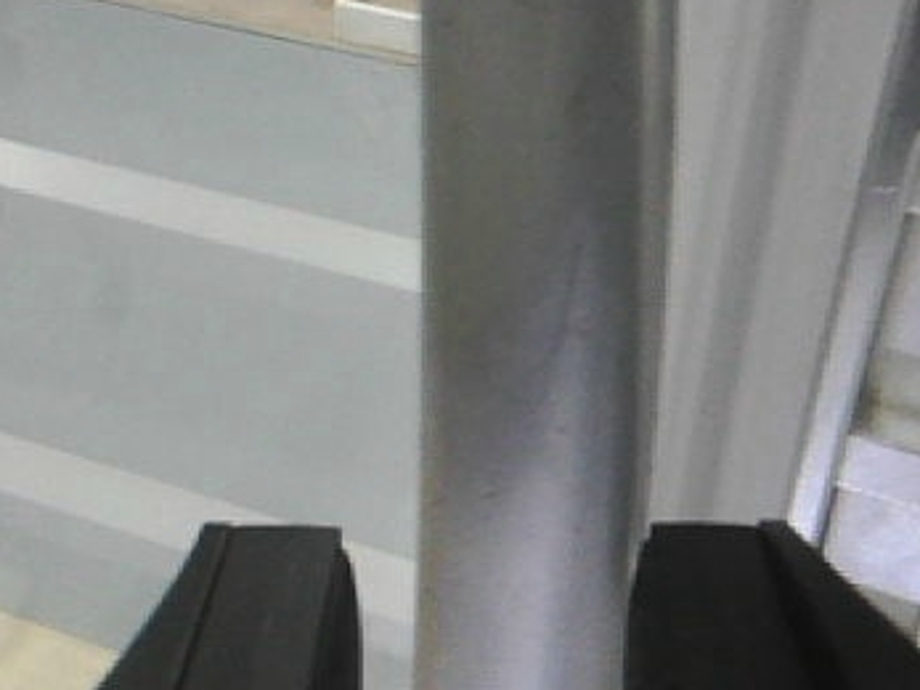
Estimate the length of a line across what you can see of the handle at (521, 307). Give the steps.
Real size: about 2.4 cm
Edges: (425, 306), (656, 309)
Size in the image = sqrt((656 - 425)^2 + (309 - 306)^2) = 231 px
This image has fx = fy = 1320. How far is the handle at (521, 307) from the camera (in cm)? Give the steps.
Depth = focal length * real size / size in the image = 1320 * 2.4 / 231 = 13.7 cm
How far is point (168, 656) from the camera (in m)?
0.088
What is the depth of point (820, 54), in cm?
22.4
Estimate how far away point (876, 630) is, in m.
0.091
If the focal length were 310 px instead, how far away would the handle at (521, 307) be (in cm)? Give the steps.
Depth = focal length * real size / size in the image = 310 * 2.4 / 231 = 3.2 cm
